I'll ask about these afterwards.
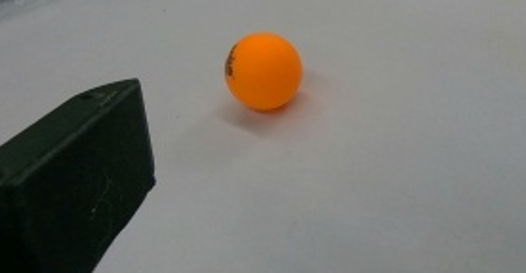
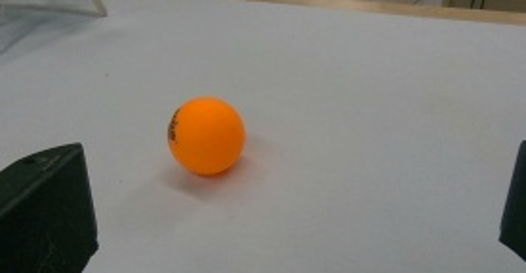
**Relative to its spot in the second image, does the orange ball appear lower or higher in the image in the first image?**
higher

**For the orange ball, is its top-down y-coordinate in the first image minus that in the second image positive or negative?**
negative

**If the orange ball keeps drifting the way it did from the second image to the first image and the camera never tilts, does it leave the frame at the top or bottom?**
top

